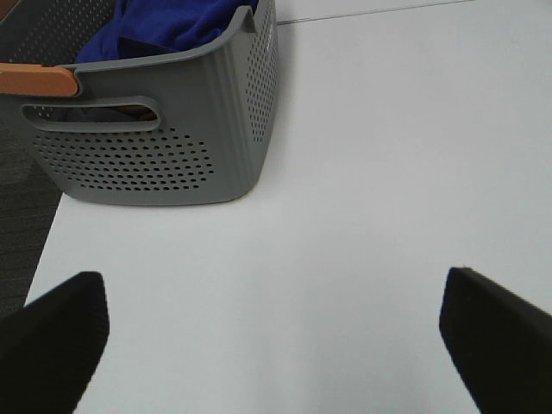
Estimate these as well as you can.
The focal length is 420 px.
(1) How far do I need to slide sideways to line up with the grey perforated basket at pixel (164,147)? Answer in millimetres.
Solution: left: 96 millimetres
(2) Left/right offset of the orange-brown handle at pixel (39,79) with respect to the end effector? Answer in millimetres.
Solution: left: 173 millimetres
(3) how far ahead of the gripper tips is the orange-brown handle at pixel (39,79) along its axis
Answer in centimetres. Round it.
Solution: about 23 centimetres
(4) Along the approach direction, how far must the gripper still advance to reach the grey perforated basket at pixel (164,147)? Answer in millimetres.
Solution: about 274 millimetres
